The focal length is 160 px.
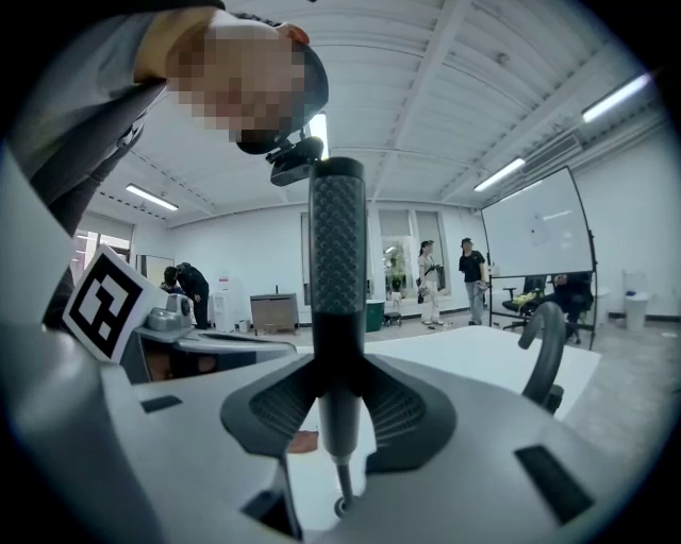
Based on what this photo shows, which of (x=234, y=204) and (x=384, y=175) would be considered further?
(x=234, y=204)

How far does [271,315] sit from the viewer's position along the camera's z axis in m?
2.678

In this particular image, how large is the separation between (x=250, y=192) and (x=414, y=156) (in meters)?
3.154

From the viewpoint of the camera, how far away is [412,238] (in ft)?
11.538

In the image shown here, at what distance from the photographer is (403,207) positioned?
3.510 m

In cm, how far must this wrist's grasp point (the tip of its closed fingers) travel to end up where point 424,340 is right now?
85.1

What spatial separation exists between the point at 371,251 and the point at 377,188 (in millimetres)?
1311

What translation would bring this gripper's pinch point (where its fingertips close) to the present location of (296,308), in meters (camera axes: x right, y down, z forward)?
(-0.871, 0.639, 2.887)

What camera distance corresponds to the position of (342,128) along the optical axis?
1662 millimetres

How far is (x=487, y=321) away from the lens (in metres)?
2.209

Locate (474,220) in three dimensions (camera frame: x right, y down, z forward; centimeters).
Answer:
(354.1, -141.2, 345.6)

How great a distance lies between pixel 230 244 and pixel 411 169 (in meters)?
4.079

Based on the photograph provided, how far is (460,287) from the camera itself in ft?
10.989

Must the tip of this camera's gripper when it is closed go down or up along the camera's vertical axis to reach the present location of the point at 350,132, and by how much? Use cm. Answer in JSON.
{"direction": "up", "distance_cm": 194.6}

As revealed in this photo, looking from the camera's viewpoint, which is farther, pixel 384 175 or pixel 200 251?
pixel 200 251

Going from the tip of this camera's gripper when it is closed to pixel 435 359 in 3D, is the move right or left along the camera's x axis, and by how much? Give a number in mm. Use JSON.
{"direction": "right", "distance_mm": 420}

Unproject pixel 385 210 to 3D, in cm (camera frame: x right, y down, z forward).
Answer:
(103.5, -146.7, 355.6)

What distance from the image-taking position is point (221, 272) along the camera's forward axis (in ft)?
10.331

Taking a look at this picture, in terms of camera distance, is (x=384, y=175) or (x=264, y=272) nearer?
(x=384, y=175)

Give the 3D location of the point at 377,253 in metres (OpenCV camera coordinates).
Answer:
(0.781, -0.433, 3.455)

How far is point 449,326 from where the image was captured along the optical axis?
7.962 feet

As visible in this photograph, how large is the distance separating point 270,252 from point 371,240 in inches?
87.48

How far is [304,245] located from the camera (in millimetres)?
3333

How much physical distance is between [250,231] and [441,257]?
4497mm

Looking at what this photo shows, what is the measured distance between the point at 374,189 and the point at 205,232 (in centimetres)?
405.1
